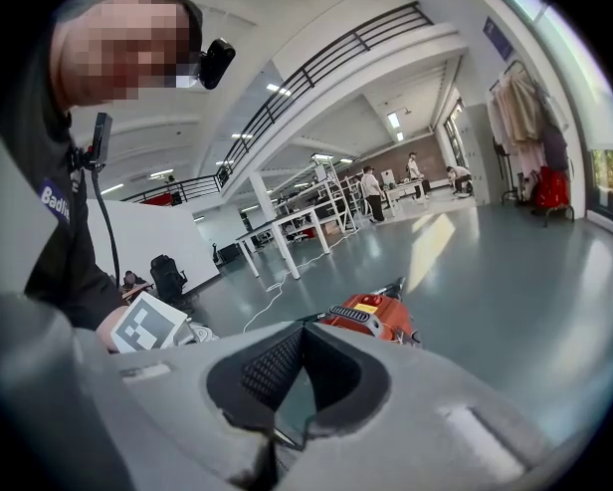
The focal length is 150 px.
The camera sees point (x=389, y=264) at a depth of 127 cm.
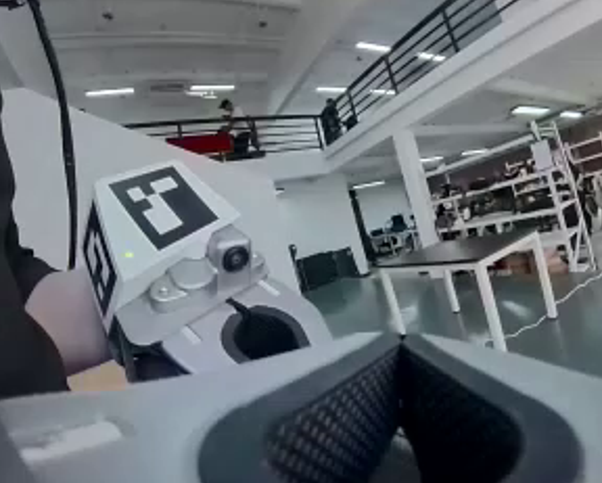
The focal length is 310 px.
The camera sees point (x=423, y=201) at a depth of 436 cm.
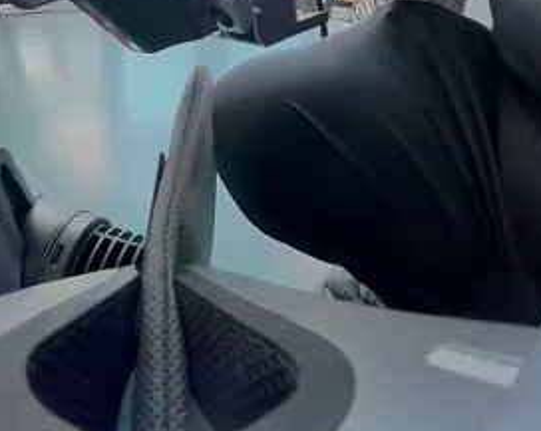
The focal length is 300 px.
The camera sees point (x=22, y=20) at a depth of 125 cm.
